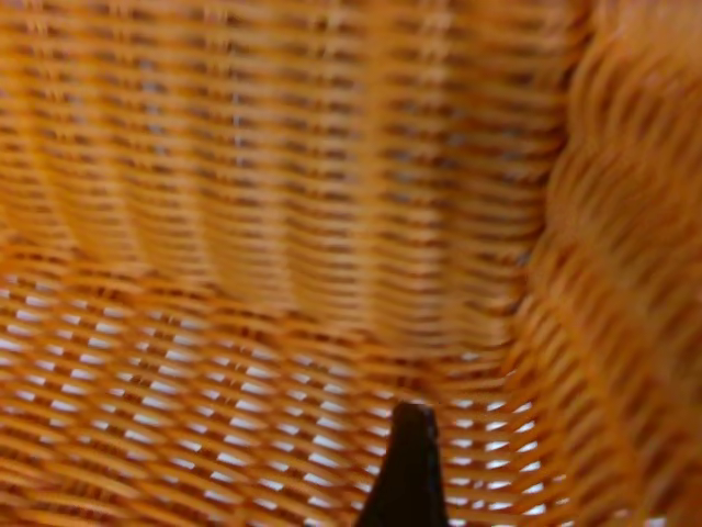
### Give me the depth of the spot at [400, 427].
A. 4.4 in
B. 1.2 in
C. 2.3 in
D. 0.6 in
A.

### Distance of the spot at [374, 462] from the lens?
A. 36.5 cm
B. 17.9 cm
B.

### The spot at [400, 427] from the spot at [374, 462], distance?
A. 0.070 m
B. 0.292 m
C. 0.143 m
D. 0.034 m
A.

